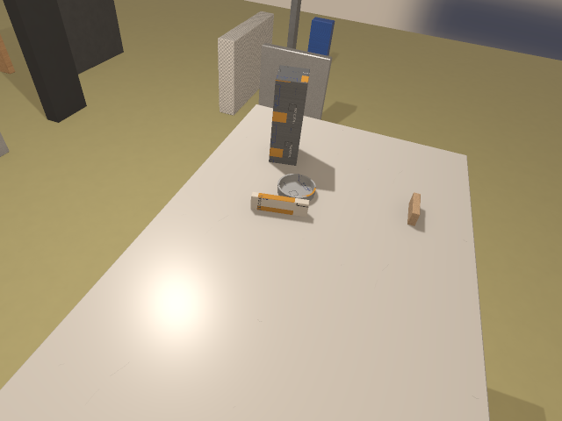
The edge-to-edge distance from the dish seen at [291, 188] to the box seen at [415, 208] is 7 inches.
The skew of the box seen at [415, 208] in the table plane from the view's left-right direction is 73 degrees.
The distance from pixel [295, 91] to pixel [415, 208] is 12 inches.
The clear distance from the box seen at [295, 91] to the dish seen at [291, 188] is 2 inches.
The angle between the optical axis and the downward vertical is 48 degrees.
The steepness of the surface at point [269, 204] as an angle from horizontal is 90 degrees.
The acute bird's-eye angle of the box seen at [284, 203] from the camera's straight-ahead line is 88 degrees.
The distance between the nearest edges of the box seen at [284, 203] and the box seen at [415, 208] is 7 inches.
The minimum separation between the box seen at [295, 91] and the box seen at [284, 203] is 5 inches.
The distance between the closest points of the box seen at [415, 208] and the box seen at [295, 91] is 9 inches.
